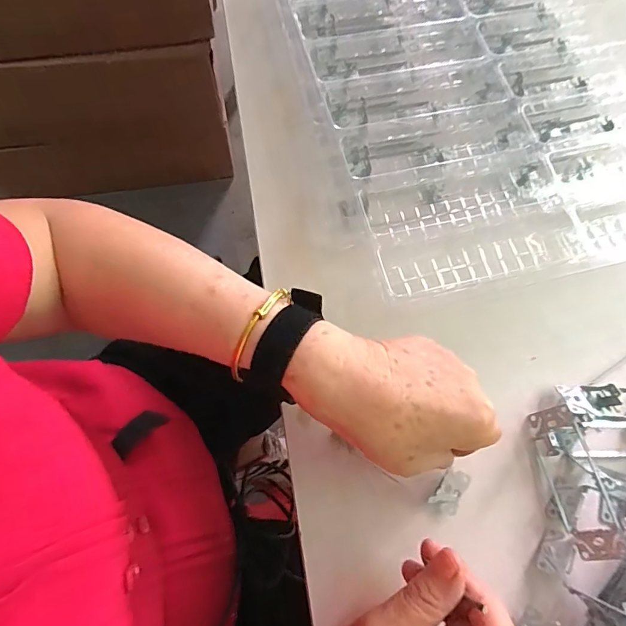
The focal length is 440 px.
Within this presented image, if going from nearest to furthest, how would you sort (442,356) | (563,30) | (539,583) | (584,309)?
(442,356), (539,583), (584,309), (563,30)

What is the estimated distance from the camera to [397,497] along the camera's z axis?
33.4 centimetres

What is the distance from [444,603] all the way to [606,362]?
259 millimetres

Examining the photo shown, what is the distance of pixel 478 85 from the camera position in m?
0.433

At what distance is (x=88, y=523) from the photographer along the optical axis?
22.3 centimetres

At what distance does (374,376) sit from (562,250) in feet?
0.786

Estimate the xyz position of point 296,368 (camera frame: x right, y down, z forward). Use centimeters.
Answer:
(-1.0, 3.1, 24.7)

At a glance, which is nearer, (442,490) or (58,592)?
(58,592)

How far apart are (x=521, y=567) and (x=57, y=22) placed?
3.498 feet

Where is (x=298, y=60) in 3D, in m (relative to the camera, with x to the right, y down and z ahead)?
(-0.015, -0.262, 0.455)

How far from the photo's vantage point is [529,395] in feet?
1.202

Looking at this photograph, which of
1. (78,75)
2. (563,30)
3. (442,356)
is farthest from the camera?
(78,75)

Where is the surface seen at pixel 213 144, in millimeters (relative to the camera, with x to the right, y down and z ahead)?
(-261, -443, 1150)

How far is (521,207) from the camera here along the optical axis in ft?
1.284

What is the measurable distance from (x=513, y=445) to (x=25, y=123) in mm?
1168

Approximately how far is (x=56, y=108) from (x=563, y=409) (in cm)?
112.4

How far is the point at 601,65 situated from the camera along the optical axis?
44.0 centimetres

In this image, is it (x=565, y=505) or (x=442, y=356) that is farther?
(x=565, y=505)

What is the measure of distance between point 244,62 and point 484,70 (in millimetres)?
247

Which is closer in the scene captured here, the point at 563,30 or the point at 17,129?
the point at 563,30

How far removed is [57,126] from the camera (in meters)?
1.015

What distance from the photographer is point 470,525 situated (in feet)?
1.081

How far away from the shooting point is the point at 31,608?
0.616 ft
